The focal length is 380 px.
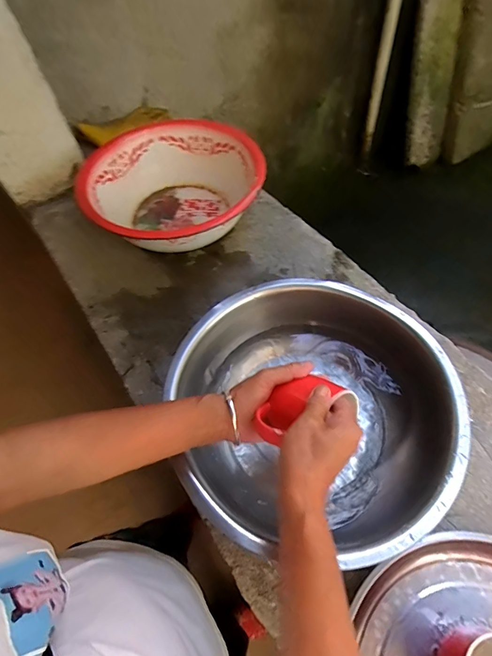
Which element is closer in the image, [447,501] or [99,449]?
[99,449]

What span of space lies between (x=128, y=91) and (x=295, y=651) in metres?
1.292

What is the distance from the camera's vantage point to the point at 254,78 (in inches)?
51.23

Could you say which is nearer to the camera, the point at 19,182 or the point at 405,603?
the point at 405,603

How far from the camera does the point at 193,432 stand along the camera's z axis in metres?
0.392

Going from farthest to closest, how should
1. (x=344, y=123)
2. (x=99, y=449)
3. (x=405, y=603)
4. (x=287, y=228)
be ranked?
1. (x=344, y=123)
2. (x=287, y=228)
3. (x=405, y=603)
4. (x=99, y=449)

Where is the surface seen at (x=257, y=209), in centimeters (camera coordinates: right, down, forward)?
(2.6, -26.1, 82.6)

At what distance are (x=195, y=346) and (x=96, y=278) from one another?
335 mm

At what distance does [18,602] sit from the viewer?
210mm

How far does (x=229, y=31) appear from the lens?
1.136m

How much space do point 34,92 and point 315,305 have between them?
0.720 metres

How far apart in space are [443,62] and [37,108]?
1792 mm

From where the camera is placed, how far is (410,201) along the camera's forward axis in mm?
2002

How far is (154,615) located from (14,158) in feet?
2.790

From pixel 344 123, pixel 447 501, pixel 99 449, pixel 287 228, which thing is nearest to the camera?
pixel 99 449

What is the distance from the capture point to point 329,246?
75.7 cm

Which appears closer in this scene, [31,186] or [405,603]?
[405,603]

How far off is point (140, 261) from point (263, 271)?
0.245 m

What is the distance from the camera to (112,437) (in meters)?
0.361

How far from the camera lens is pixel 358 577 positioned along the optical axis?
0.432m

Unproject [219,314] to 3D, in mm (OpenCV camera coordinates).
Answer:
(-38, -19, 542)

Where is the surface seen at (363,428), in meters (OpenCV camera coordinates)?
(0.170, 0.145, 0.543)

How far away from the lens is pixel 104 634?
26.9 centimetres
